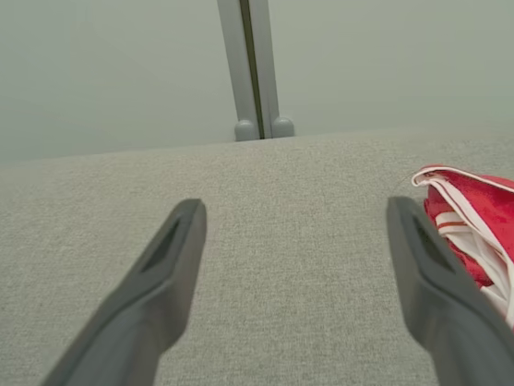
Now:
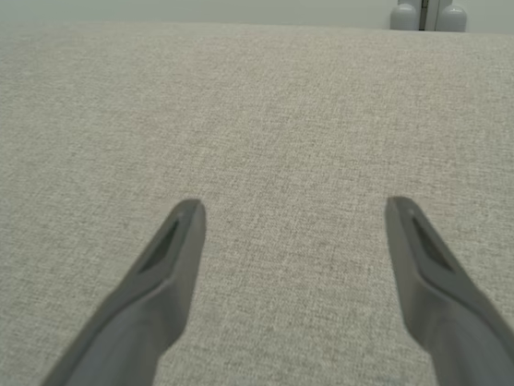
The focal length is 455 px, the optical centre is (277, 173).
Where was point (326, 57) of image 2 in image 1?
[158, 170]
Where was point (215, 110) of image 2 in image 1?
[72, 219]
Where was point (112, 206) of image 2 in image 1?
out of view
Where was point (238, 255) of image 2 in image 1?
[89, 309]
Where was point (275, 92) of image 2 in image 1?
[118, 200]
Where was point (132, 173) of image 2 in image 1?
[7, 273]
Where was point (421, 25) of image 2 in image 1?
[260, 135]
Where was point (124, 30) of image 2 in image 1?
out of view
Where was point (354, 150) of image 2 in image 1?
hidden
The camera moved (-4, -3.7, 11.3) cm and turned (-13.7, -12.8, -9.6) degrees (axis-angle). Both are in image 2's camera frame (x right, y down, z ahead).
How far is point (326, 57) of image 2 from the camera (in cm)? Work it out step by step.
Same point in image 1: (158, 170)
Lens distortion: small
Without the rotation = (158, 170) rotated by (13.7, 12.8, 9.6) degrees = (271, 49)
Shift in x = 271 − 326 = -55 px
Pixels from centre = 271 − 277 = -6 px
Depth = (focal length × move right − pixels from centre × move ahead) ÷ shift = (455 × (-4) − (-6) × 11.3) ÷ (-55) = (-1820 − (-67.8)) ÷ (-55) = -1752.2 ÷ (-55) = 31.9 cm
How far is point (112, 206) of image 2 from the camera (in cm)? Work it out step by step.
Same point in image 1: out of view, so can't triangulate
Estimated depth ≈ 22.2 cm
